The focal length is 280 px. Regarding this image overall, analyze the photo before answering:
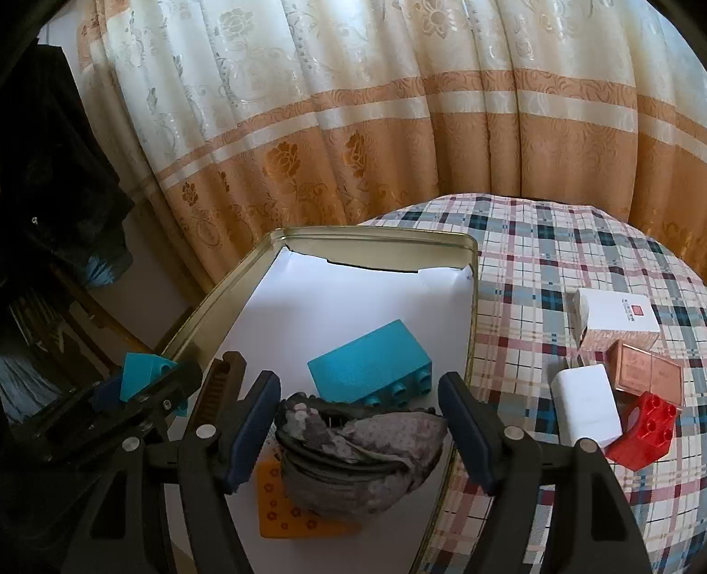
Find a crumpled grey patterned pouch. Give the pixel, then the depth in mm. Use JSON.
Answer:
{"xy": [354, 457], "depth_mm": 77}

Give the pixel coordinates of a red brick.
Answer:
(646, 428)

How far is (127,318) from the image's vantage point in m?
0.961

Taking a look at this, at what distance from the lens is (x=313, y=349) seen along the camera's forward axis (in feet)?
0.674

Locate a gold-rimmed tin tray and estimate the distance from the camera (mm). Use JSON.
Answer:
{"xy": [377, 237], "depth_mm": 246}

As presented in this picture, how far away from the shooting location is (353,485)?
7.4cm

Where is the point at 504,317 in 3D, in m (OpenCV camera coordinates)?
(0.119, 0.023, 0.197)

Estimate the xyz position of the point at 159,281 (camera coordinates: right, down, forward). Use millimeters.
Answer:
(-924, -40, 1104)

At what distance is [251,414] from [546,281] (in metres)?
0.251

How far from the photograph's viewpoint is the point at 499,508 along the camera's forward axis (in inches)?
1.59

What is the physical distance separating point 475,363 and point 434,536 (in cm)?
11.8

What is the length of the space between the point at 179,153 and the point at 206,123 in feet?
0.667

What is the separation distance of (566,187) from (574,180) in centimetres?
1.8

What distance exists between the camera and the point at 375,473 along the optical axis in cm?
7.6

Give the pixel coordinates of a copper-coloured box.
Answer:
(646, 369)

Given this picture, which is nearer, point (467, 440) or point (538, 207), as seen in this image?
point (467, 440)

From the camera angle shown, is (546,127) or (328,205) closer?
(546,127)

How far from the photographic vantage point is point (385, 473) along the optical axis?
0.251 ft

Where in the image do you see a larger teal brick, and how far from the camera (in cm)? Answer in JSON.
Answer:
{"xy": [370, 366], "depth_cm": 14.9}

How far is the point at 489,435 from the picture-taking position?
0.215ft

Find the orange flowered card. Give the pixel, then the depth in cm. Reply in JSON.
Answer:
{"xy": [286, 507], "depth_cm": 8.9}

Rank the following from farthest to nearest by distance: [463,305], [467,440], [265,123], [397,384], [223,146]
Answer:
[223,146] → [265,123] → [463,305] → [397,384] → [467,440]

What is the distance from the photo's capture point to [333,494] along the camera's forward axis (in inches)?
2.91
